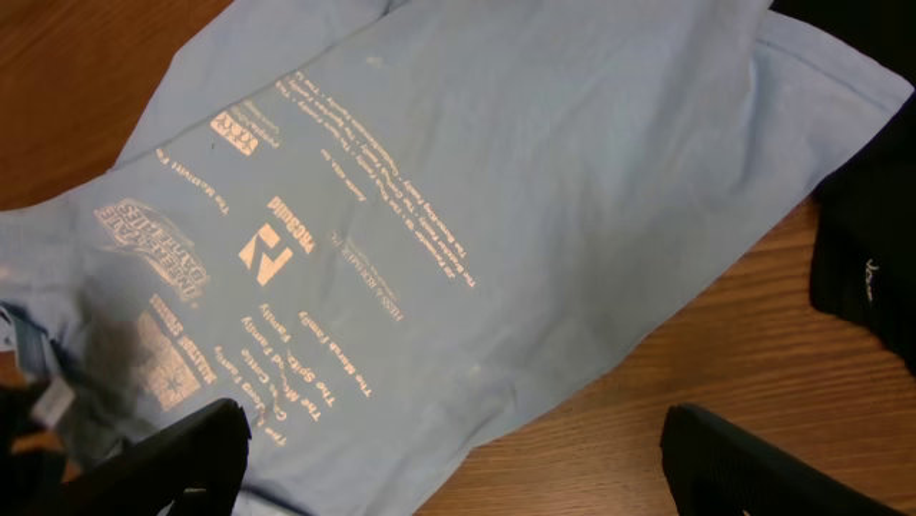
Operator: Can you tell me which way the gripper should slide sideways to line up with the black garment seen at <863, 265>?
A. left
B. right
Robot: B.
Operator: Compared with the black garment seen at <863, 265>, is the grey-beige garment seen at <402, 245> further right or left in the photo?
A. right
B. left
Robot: B.
